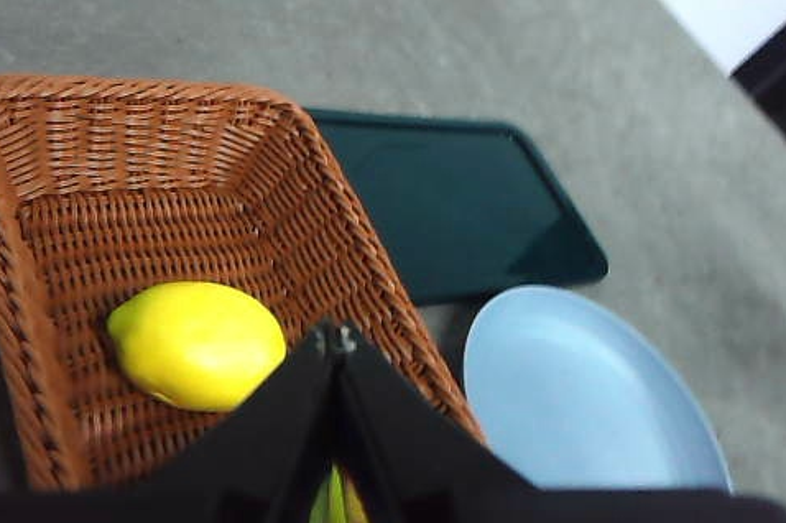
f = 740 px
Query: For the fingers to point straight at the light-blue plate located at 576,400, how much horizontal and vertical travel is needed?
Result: Right by 16cm, then down by 23cm
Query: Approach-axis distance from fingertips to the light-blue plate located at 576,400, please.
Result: 30cm
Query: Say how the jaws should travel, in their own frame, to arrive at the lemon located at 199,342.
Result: Left by 6cm, then down by 10cm, then forward by 16cm
